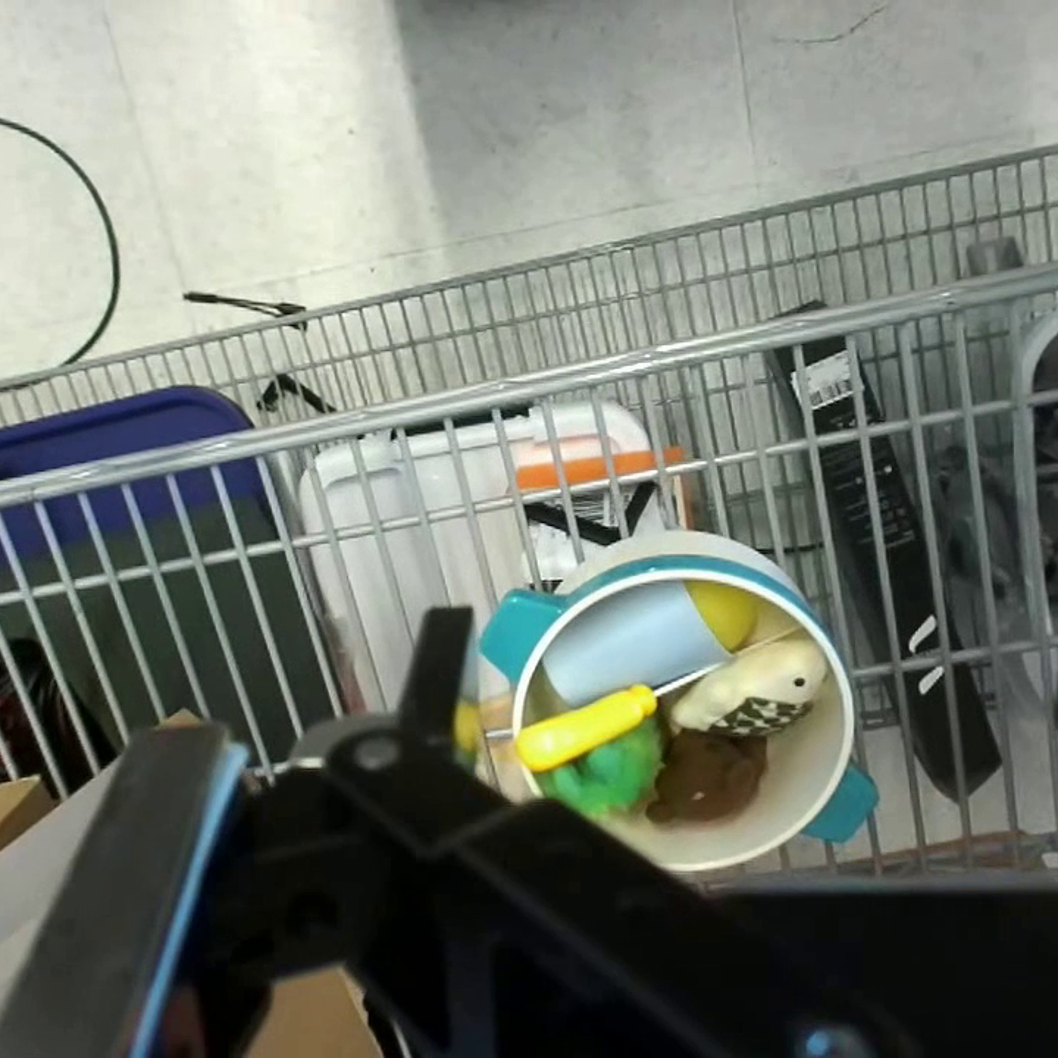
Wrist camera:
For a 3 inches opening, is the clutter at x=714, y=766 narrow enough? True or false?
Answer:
true
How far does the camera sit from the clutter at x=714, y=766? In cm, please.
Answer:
42.5 centimeters
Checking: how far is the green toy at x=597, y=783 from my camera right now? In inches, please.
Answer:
16.5 inches
